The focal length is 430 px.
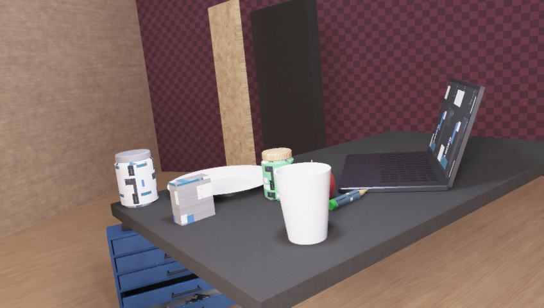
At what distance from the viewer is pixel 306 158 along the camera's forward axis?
1.234 meters

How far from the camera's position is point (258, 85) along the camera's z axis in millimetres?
2302

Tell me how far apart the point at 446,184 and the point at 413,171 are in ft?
0.374

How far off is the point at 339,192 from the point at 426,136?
634 millimetres

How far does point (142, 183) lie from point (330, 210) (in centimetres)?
40.6

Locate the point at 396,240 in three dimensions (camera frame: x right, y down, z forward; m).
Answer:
(0.191, 0.132, 0.654)

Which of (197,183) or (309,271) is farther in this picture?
(197,183)

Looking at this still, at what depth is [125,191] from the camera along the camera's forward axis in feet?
2.984

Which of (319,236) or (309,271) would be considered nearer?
(309,271)

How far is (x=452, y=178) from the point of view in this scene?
2.684ft

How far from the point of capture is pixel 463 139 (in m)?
0.798

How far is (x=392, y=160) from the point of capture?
105.9cm

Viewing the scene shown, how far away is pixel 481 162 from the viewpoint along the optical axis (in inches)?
39.60

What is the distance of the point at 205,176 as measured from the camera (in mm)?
802

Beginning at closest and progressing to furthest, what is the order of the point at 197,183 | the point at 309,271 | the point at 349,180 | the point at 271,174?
the point at 309,271
the point at 197,183
the point at 271,174
the point at 349,180

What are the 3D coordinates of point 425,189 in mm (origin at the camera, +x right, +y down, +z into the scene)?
(299, 70, 834)

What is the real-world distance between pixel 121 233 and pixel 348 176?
1243 millimetres
